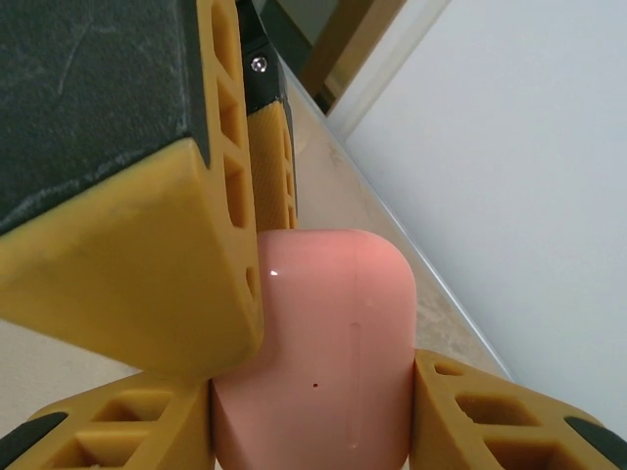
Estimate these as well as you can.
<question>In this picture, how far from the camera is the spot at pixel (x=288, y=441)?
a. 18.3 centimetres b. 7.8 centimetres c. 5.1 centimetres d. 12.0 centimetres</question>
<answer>b</answer>
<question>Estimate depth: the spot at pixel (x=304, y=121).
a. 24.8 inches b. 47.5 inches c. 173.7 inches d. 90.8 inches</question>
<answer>a</answer>
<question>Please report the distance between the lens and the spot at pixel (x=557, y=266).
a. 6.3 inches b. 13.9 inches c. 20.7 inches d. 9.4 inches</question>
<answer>c</answer>
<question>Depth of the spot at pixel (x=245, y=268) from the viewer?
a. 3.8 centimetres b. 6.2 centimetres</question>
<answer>b</answer>
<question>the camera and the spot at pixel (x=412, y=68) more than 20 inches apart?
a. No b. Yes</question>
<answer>b</answer>
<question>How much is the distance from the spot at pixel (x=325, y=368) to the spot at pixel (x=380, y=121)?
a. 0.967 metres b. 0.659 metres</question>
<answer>b</answer>
